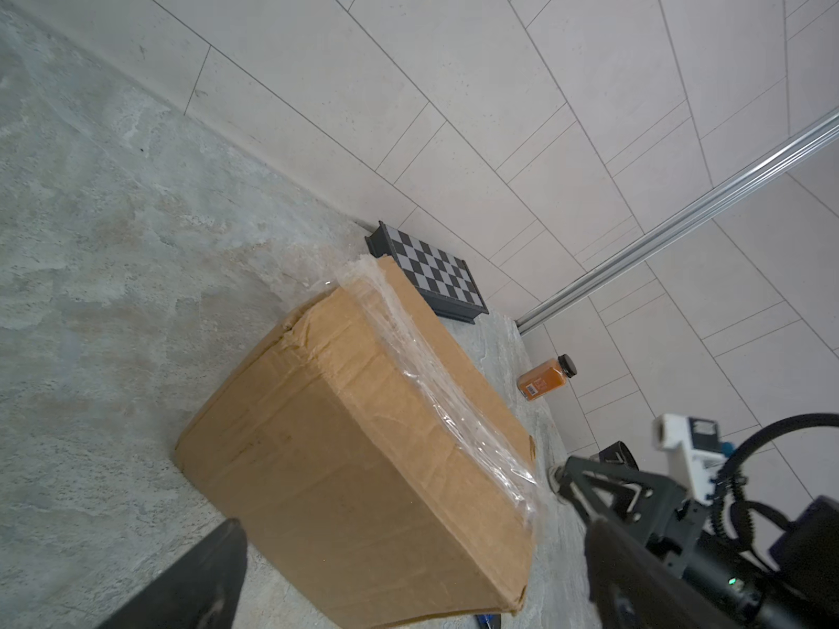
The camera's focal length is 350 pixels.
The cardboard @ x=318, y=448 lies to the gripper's left.
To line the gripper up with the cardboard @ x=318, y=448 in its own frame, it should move 4.6cm to the left and 3.7cm down.
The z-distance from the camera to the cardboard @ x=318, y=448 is 17.4cm.
